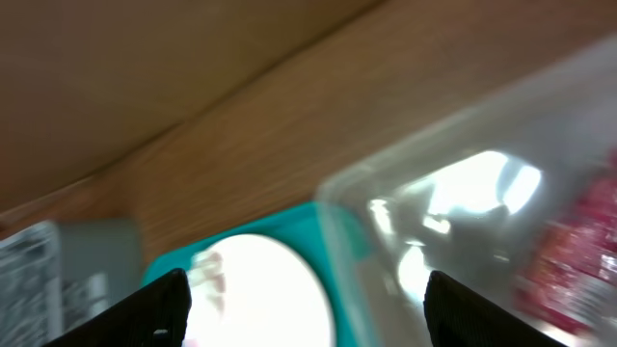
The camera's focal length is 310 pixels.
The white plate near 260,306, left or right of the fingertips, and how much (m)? left by 0.049
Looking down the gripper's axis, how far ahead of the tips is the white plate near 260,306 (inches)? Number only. 6.8
